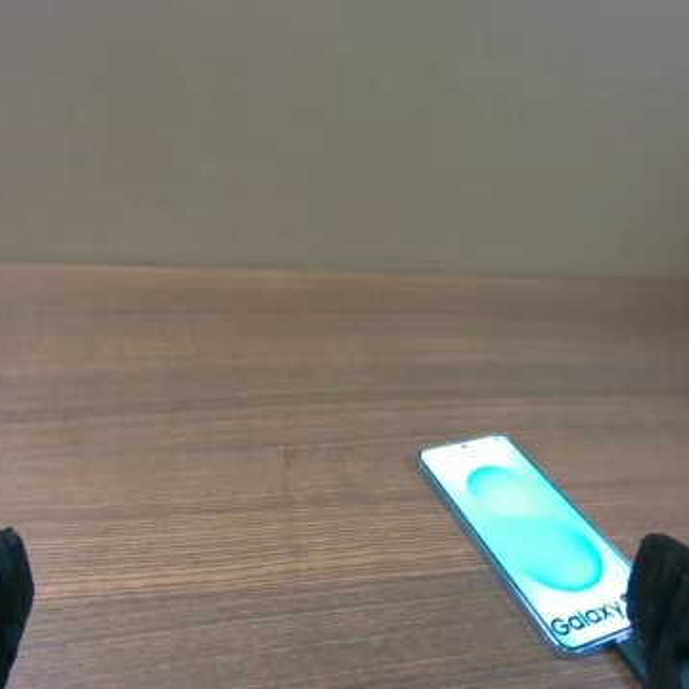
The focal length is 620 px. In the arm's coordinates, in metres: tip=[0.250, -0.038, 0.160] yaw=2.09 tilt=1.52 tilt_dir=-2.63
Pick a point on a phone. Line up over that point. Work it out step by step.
Phone: pixel (561, 571)
Where the gripper would land: below the picture
Offset right in the picture ≈ 0.133 m
Offset up in the picture ≈ 0.153 m
Picture right, in the arm's axes = (cos(yaw), sin(yaw)) = (cos(2.09), sin(2.09)) = (-0.496, 0.868)
Picture up, in the arm's axes = (-sin(yaw), cos(yaw)) = (-0.868, -0.496)
Move = offset right × picture right + offset up × picture up = 0.133 × (-0.496, 0.868) + 0.153 × (-0.868, -0.496) = (-0.199, 0.040) m
New position = tip + move = (0.250, -0.038) + (-0.199, 0.040) = (0.051, 0.002) m
Length of the move = √((-0.199)² + 0.040²) = 0.203 m
Lined up already (within 0.02 m)? 0.203 ≥ 0.02, so no
